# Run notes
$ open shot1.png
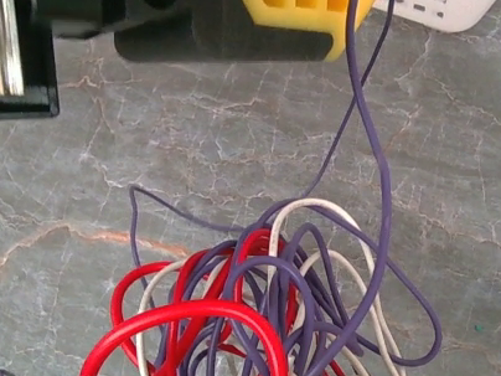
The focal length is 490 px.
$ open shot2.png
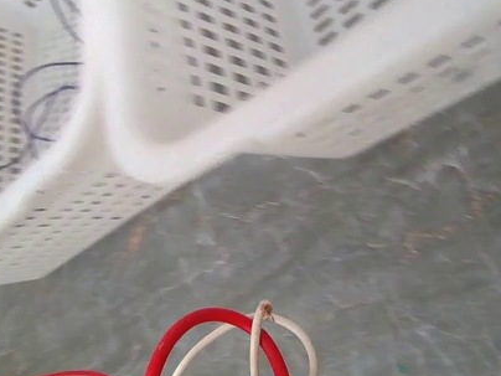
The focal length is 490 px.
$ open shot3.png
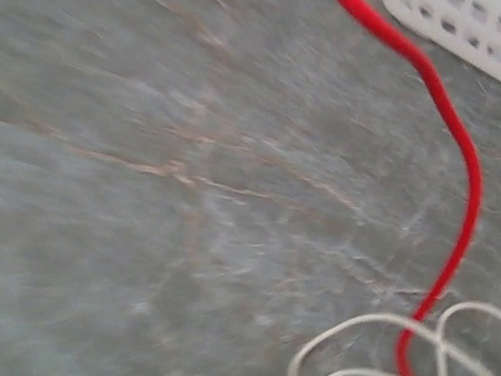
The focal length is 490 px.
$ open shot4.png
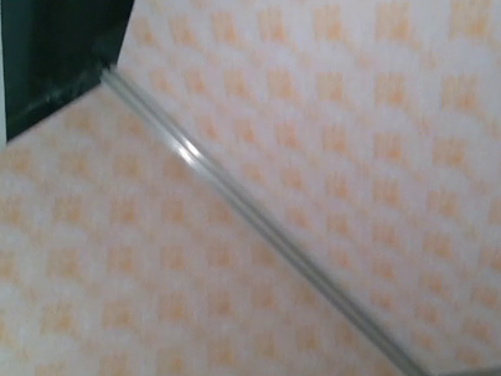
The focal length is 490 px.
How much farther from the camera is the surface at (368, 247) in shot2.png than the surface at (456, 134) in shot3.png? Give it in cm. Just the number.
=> 3.3
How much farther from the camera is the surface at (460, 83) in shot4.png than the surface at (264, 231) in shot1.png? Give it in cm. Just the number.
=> 48.1
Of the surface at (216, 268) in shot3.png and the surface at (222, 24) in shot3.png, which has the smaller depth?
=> surface at (216, 268) in shot3.png
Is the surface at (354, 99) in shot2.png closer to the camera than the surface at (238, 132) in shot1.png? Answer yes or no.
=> yes
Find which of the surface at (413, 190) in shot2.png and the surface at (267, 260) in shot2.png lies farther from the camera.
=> surface at (267, 260) in shot2.png
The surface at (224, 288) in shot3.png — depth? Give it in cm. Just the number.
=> 15.7
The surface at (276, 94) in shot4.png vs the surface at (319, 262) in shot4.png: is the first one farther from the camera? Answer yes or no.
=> no
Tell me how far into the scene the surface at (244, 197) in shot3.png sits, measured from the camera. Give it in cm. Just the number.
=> 17.4
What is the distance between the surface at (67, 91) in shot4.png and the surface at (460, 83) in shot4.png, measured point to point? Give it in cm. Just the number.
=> 385.0
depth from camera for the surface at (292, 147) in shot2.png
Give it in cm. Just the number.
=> 18.6
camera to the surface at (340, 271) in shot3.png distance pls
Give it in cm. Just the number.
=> 15.8
